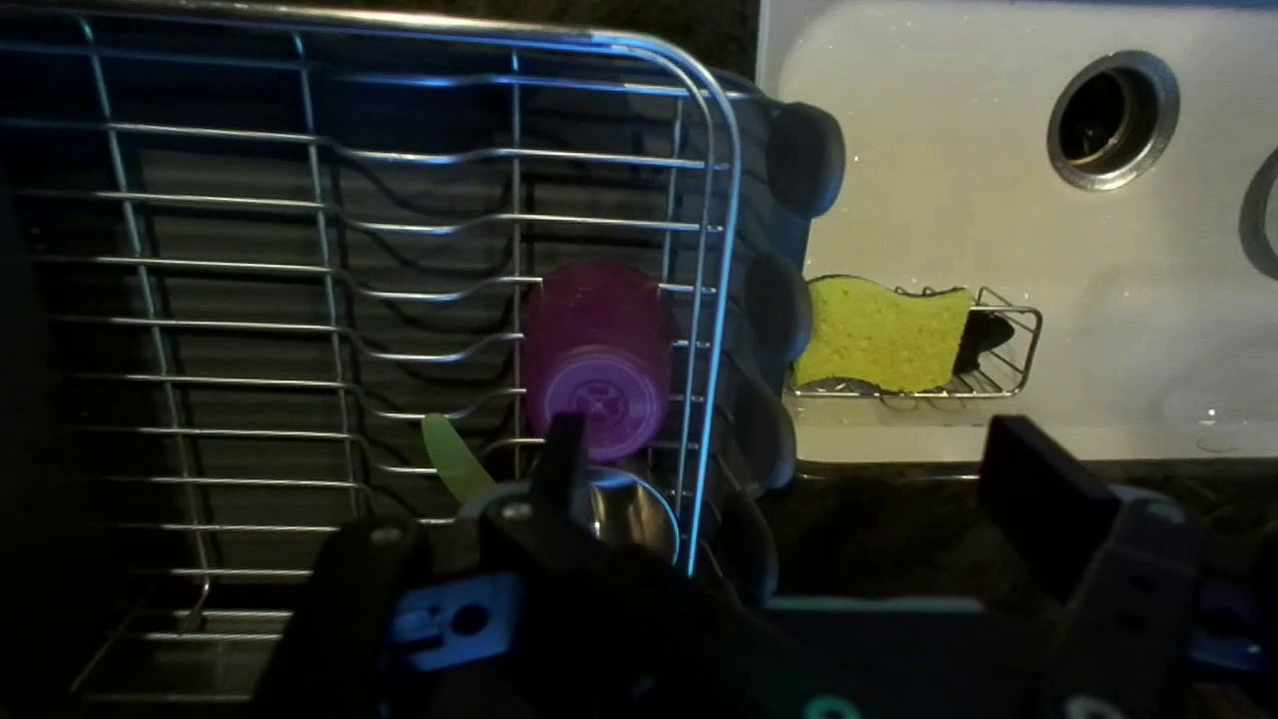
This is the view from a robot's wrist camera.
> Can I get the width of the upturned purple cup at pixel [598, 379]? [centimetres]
It's about 6.5 cm across.
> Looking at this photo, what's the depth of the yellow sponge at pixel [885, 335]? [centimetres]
Close to 50.0 cm.
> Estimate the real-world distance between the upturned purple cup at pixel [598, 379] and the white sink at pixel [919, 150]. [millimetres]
About 457 mm apart.
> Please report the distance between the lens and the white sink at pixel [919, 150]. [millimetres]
It's about 622 mm away.
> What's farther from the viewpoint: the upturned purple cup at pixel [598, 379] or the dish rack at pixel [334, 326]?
The dish rack is further away.
